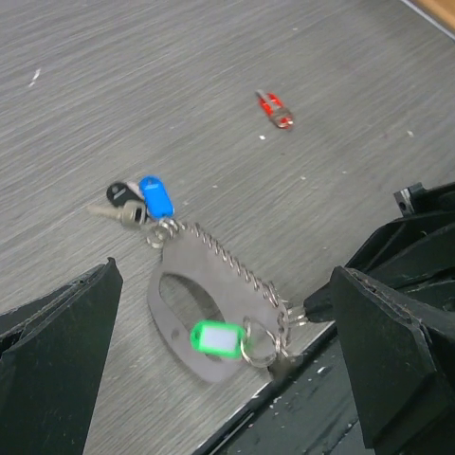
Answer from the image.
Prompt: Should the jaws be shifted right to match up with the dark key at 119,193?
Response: no

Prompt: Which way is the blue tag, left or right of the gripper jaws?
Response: left

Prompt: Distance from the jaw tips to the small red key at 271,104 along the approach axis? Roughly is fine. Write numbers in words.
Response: eleven inches

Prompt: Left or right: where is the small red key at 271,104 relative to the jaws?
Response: right

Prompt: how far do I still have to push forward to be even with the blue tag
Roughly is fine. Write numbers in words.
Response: six inches

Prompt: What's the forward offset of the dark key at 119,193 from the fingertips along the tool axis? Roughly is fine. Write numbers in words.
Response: seven inches

